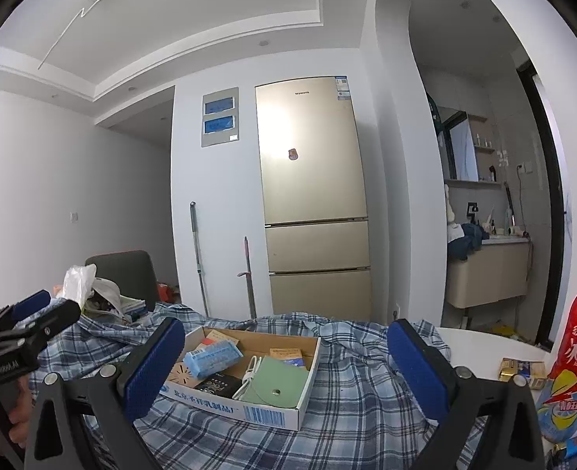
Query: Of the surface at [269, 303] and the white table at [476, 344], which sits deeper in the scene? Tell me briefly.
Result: Probably the surface at [269, 303].
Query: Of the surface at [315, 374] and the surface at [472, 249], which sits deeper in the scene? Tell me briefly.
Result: Probably the surface at [472, 249].
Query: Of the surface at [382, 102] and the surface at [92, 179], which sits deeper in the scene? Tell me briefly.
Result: Probably the surface at [92, 179].
